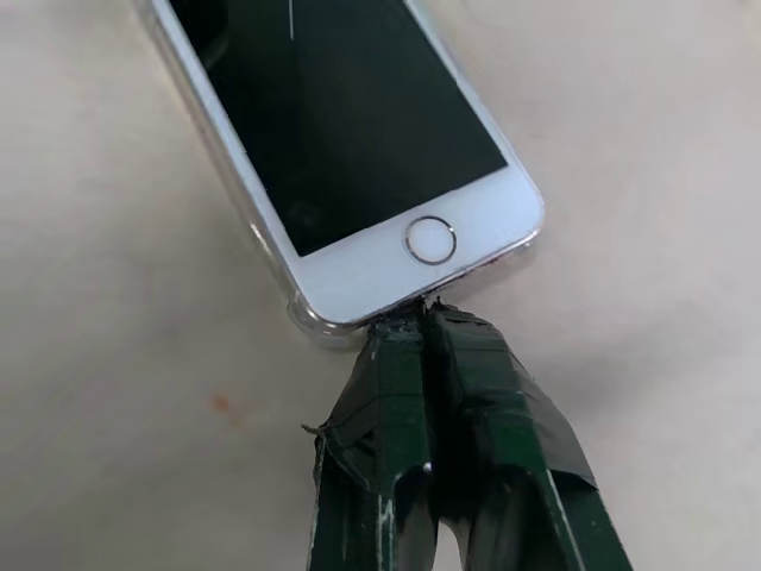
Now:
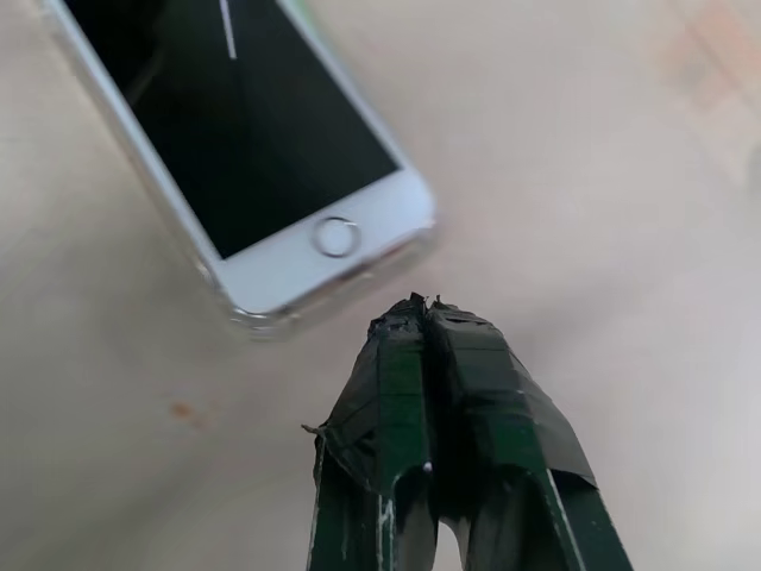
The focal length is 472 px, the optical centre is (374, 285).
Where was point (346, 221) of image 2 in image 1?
[444, 223]
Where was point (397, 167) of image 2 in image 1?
[504, 163]
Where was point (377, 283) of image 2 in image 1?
[465, 304]
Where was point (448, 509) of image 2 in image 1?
on the gripper
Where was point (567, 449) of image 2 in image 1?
on the gripper
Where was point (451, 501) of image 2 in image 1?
on the gripper
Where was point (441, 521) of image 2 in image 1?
on the gripper
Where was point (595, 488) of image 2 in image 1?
on the gripper
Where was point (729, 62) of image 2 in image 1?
out of view
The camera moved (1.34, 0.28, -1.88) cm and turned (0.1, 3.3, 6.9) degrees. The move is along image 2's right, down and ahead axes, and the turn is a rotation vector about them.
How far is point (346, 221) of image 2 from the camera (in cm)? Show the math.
Match in image 1: (444, 223)
Lens distortion: small
Without the rotation = (444, 223) rotated by (-0.1, -3.3, -6.9) degrees = (409, 218)
Parallax in x = 409 - 346 = 63 px
Pixels from centre = 409 - 374 = 35 px
Depth = (focal length * move right - pixels from centre * move ahead) / parallax = (472 * 1.34 - 35 * (-1.88)) / 63 = (632.48 - (-65.8)) / 63 = 698.28 / 63 = 11.1 cm
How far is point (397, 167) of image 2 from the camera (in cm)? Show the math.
Match in image 1: (504, 163)
Lens distortion: small
Without the rotation = (504, 163) rotated by (-0.1, -3.3, -6.9) degrees = (460, 153)
Parallax in x = 460 - 397 = 63 px
Pixels from centre = 460 - 374 = 86 px
Depth = (focal length * move right - pixels from centre * move ahead) / parallax = (472 * 1.34 - 86 * (-1.88)) / 63 = (632.48 - (-161.68)) / 63 = 794.16 / 63 = 12.6 cm
